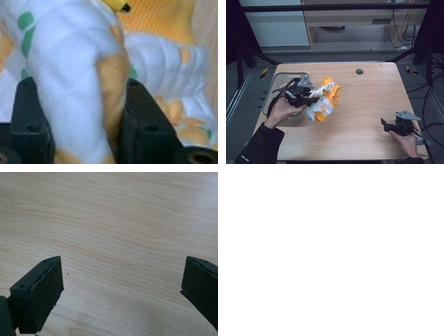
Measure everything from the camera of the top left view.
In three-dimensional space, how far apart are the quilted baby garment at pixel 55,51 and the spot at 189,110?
7.3 cm
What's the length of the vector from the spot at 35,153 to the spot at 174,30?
8.7 cm
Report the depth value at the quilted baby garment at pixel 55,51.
8.0 cm
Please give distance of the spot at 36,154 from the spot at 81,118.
1.2 cm
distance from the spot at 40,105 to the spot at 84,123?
1.3 cm
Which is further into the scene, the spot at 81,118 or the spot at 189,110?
The spot at 189,110
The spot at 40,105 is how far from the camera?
8.3 cm
